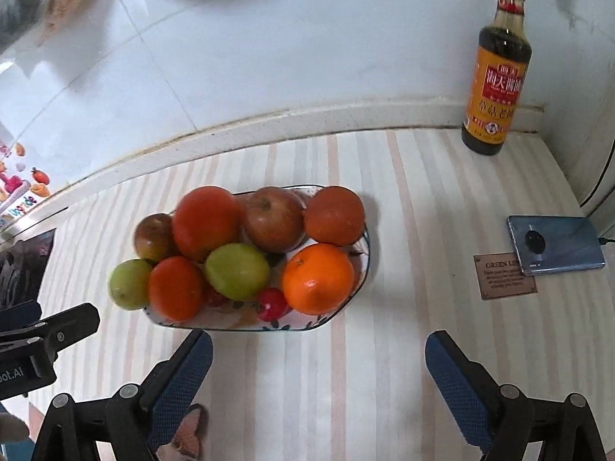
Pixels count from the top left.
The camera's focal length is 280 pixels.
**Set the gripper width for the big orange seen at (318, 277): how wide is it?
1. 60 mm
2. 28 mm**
1

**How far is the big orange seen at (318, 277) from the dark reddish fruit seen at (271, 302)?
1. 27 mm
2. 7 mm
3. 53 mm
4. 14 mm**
3

